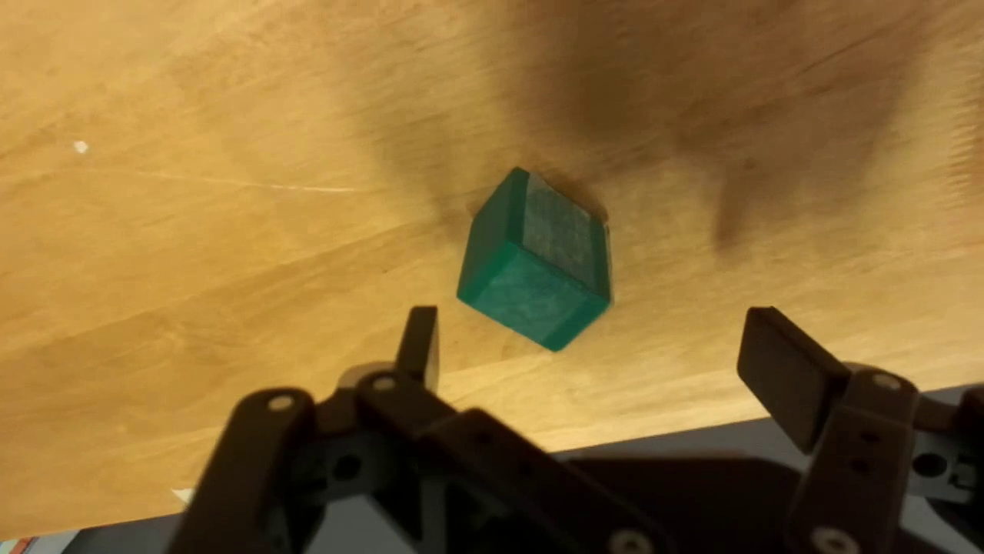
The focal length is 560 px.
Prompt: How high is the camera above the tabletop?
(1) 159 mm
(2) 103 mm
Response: 1

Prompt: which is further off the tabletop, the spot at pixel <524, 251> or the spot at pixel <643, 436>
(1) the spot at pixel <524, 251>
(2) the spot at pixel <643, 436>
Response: 1

